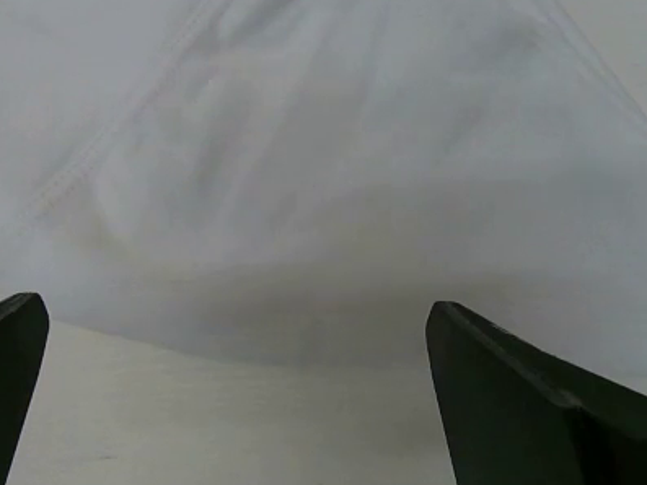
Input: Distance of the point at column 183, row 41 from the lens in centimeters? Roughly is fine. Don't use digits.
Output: Twenty-five centimetres.
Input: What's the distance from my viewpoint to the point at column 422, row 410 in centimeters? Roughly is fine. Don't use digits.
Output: Twenty-nine centimetres.
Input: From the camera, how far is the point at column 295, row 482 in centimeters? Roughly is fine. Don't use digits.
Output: Thirty centimetres.
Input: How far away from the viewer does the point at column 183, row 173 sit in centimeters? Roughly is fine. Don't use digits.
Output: Twenty-seven centimetres.
